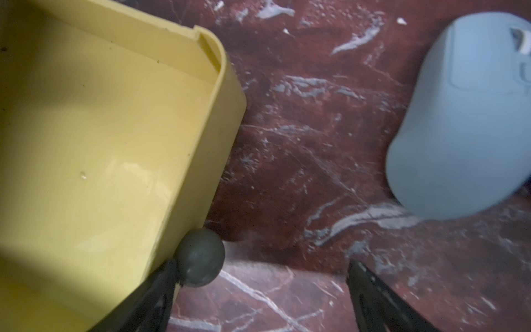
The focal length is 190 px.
Input: I need to line up with the silver oval mouse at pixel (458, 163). How far sideways? [centimetres]
Output: Right by 9.8cm.
Input: Up or down relative to the camera picture to get the arm pointing at the silver oval mouse?
Output: Up.
Input: Give the along-axis distance from the fingertip plane to the silver oval mouse. [centimetres]
Output: Approx. 2.1cm.
